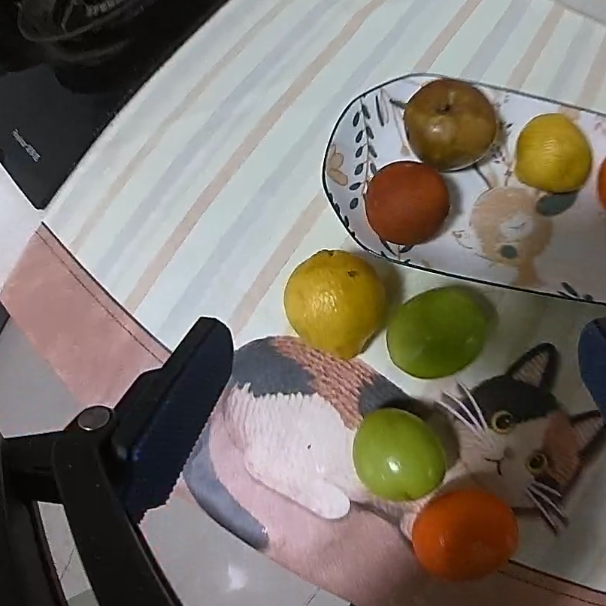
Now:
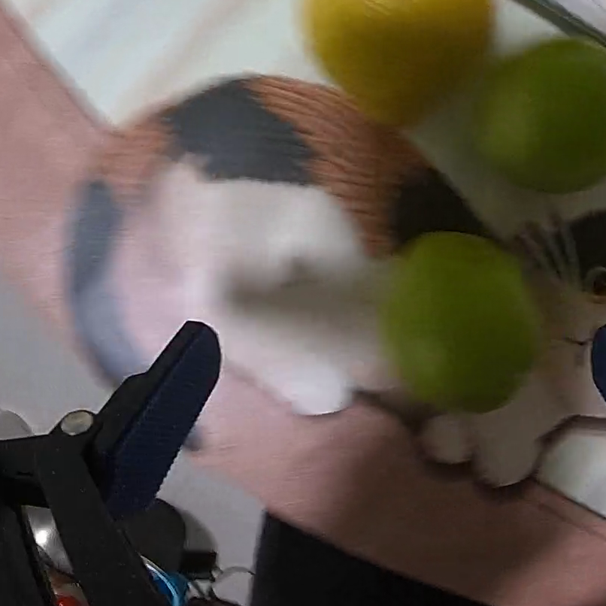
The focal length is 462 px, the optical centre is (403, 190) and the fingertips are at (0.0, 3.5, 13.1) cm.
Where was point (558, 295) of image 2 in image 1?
[473, 433]
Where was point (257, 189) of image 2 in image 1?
[285, 398]
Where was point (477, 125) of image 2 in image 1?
[393, 349]
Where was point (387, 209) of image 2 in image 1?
[353, 400]
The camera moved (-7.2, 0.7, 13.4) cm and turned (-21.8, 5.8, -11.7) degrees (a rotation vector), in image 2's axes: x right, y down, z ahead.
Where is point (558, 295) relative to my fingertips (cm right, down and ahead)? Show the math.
In image 1: (473, 433)
Lens distortion: significant, but it mostly cancels in the depth
Without the rotation = (473, 433) rotated by (21.8, -5.8, 11.7) degrees = (392, 242)
Shift in x = 392 - 558 = -166 px
Pixels from centre = 392 - 403 = -11 px
Depth = (focal length · move right - pixels from centre · move ahead) / shift = (462 · (-7.2) - (-11) · 13.4) / (-166) = (-3326.4 - (-147.4)) / (-166) = -3179 / (-166) = 19.2 cm
Right of the camera ≈ 6.8 cm
Down from the camera ≈ 4.6 cm
Offset = (right, down, depth) - fingertips = (6.8, 4.6, 19.2) - (0.0, 3.5, 13.1) = (6.8, 1.1, 6.1) cm
Is that point where the fingertips would close? no
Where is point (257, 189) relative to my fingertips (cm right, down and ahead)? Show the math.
In image 1: (285, 398)
Lens distortion: too large to triangulate
Estimated depth ≈ 16.6 cm
Right of the camera ≈ -5.4 cm
Down from the camera ≈ -0.1 cm
Offset = (right, down, depth) - fingertips = (-5.4, -0.1, 16.6) - (0.0, 3.5, 13.1) = (-5.4, -3.6, 3.5) cm
Is that point where the fingertips would close? no
